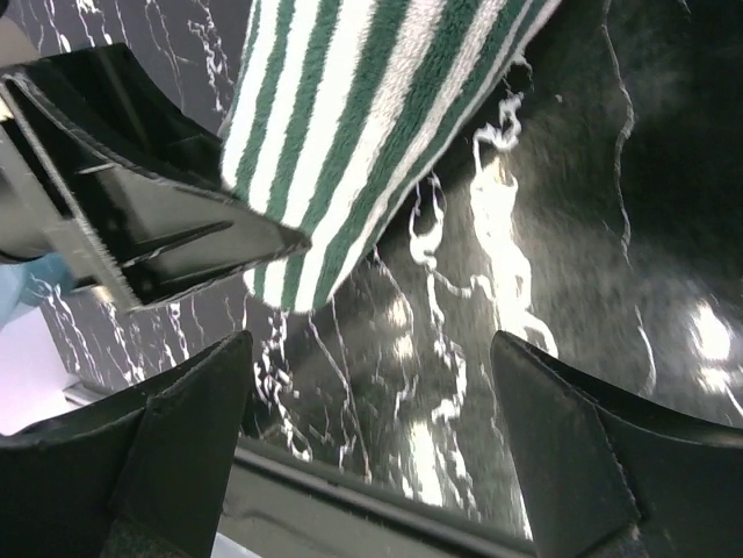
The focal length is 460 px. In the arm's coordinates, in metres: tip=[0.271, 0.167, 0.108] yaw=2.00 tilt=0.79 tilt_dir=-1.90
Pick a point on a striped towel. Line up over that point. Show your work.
Striped towel: at (356, 90)
Where the gripper would land: (492, 265)
Gap right in the picture ≈ -0.021 m
Gap up in the picture ≈ 0.078 m
Picture right, in the arm's axes = (cos(yaw), sin(yaw)) = (cos(2.00), sin(2.00)) = (-0.416, 0.909)
Picture up, in the arm's axes = (-sin(yaw), cos(yaw)) = (-0.909, -0.416)
Move = gap right · picture right + gap up · picture up = -0.021 · (-0.416, 0.909) + 0.078 · (-0.909, -0.416) = (-0.062, -0.052) m
Goal = tip + move = (0.271, 0.167) + (-0.062, -0.052) = (0.209, 0.115) m
Distance to move = √((-0.062)² + (-0.052)²) = 0.081 m
Lined up already (within 0.02 m)? 0.081 ≥ 0.02, so no
